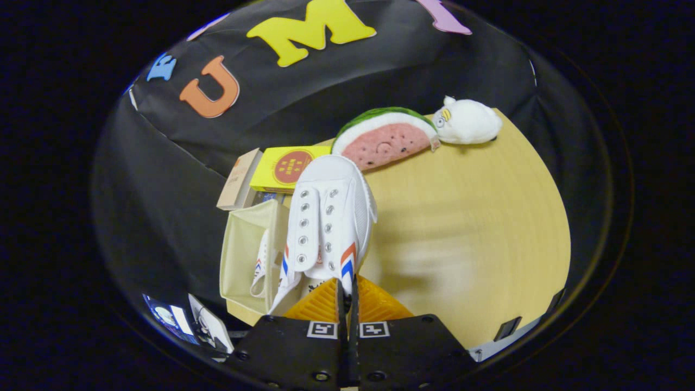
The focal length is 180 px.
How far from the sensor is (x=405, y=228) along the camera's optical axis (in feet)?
0.81

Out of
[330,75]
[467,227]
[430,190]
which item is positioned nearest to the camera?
[467,227]

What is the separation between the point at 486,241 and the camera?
18.0 cm

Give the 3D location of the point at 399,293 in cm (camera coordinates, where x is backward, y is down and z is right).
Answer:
(-19.5, 14.3, 6.2)

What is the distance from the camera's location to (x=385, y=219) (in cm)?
26.7

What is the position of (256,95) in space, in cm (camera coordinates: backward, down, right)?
(-39.3, -37.9, -30.6)

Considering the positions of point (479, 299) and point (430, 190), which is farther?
point (430, 190)

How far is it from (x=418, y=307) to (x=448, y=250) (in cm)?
9.8

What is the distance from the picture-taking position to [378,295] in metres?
0.10

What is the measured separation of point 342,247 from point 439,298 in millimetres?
169

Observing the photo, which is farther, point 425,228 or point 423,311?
point 425,228

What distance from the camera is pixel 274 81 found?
0.36m

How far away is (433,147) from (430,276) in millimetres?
254

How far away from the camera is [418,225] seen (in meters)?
0.24

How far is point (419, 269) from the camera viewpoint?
204 mm

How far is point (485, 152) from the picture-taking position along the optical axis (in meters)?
0.25

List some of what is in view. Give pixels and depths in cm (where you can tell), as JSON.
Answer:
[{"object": "white plush toy", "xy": [467, 121]}, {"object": "wooden table", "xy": [478, 216], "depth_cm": 20.4}, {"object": "watermelon cushion", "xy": [383, 138]}, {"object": "open cream storage box", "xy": [244, 256]}]

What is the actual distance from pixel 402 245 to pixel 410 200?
0.274 ft
